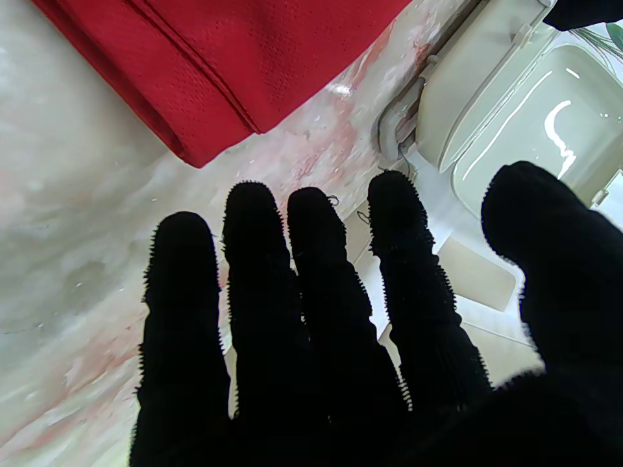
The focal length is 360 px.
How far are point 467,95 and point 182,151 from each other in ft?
0.896

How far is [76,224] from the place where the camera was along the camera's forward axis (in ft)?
0.531

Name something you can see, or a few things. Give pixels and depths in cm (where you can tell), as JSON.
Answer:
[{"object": "suitcase", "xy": [546, 129]}, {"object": "shirt", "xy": [228, 59], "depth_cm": 12.2}]

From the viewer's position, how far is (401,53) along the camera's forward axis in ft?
0.950

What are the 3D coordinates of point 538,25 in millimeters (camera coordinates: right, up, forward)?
(205, 188, 295)

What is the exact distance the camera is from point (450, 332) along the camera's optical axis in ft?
0.322

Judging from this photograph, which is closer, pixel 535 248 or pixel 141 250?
pixel 535 248

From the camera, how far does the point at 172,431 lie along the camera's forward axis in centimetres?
8.6

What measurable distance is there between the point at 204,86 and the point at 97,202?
0.075m

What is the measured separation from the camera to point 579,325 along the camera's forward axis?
0.057 meters

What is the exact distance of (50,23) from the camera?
106 millimetres

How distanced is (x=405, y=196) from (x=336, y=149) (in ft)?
0.727

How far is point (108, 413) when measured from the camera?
33.3 cm

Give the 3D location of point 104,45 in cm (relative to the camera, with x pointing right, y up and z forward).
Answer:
(-5.6, 5.1, 10.3)

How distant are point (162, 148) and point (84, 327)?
0.398 ft

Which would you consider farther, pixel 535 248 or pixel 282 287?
pixel 282 287

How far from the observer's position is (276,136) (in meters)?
0.232

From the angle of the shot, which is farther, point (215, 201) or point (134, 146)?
point (215, 201)
